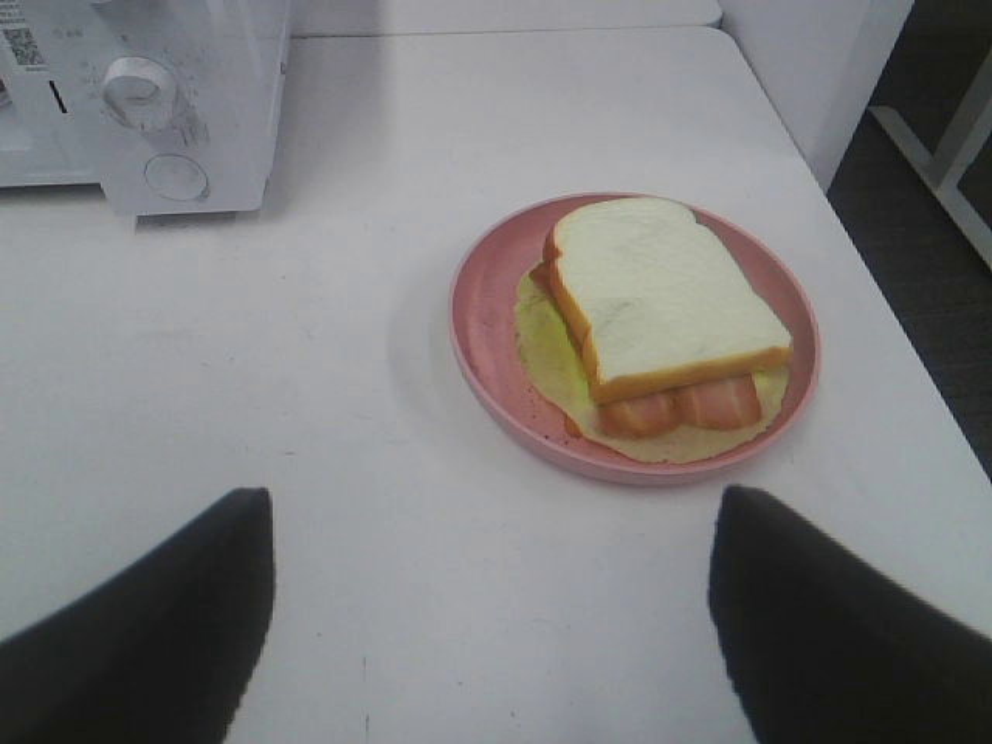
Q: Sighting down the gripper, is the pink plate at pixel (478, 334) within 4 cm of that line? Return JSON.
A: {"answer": false}
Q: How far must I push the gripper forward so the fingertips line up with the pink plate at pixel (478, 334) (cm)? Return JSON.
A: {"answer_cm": 32.4}
